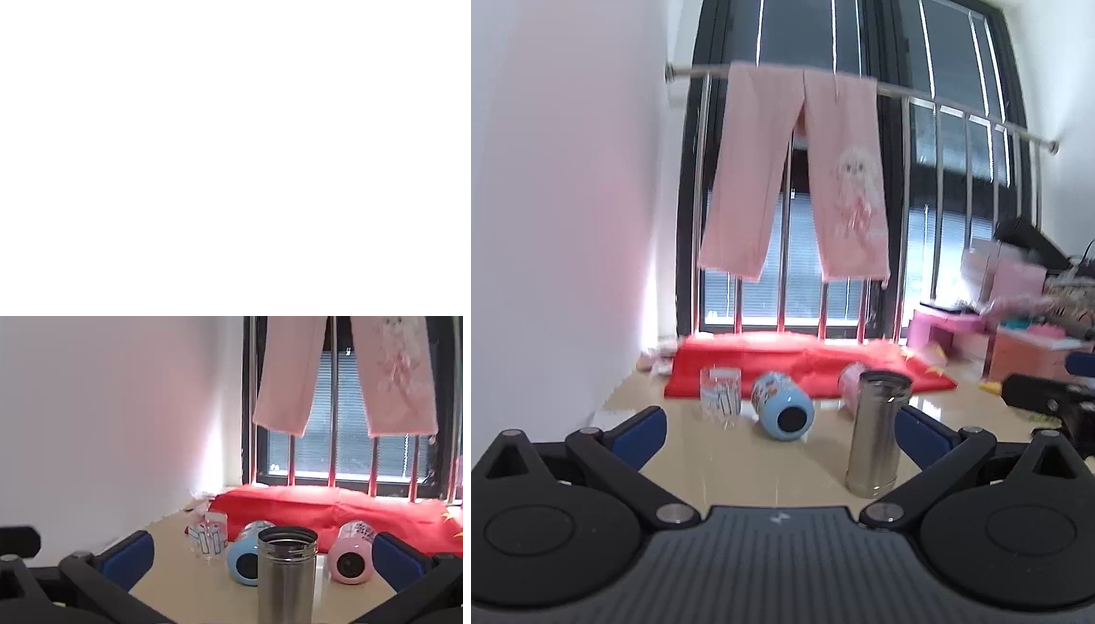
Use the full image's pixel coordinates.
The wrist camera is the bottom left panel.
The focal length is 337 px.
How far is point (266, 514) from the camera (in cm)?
80.9
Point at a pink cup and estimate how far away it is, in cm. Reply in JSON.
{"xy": [351, 557], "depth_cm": 49.2}
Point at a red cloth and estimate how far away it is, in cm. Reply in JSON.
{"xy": [335, 512], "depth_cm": 78.7}
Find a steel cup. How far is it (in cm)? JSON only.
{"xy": [286, 573], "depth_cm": 32.2}
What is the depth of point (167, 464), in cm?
85.8
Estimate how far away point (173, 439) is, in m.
0.883
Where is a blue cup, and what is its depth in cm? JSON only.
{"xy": [248, 555], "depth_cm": 49.1}
